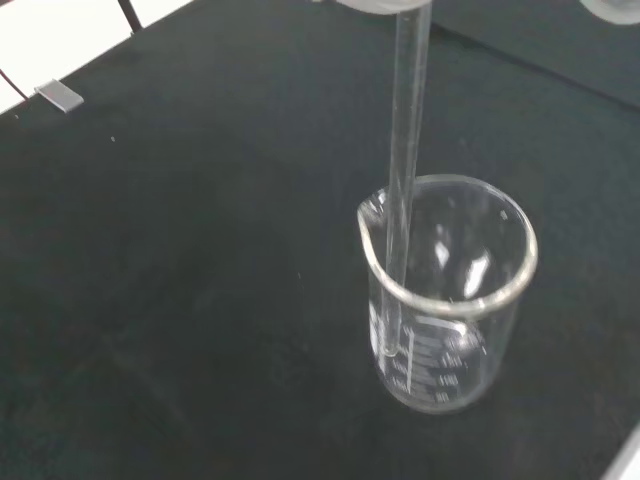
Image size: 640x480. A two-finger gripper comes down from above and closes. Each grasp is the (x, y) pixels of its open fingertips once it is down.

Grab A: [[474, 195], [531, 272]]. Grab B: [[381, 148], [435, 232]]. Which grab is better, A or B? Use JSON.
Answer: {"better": "B", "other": "finger_hits_object"}

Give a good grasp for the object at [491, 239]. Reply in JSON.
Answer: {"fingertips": [[391, 132], [533, 280]]}

